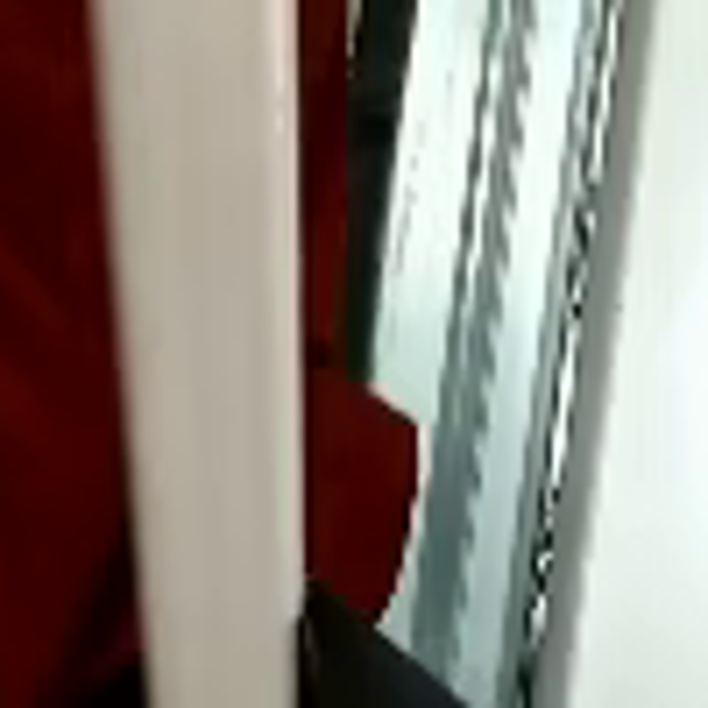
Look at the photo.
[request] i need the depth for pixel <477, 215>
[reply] 30.4 centimeters.
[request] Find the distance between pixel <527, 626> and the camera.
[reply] 30.5 centimeters.
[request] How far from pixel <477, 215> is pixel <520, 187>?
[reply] 0.9 centimeters.
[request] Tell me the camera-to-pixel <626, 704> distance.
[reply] 30.8 centimeters.
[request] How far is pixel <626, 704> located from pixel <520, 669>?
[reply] 2.0 centimeters.
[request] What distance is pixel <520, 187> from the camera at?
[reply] 30.5 centimeters.
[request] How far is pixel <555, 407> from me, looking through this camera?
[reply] 30.6 centimeters.
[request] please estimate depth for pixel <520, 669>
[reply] 30.6 centimeters.
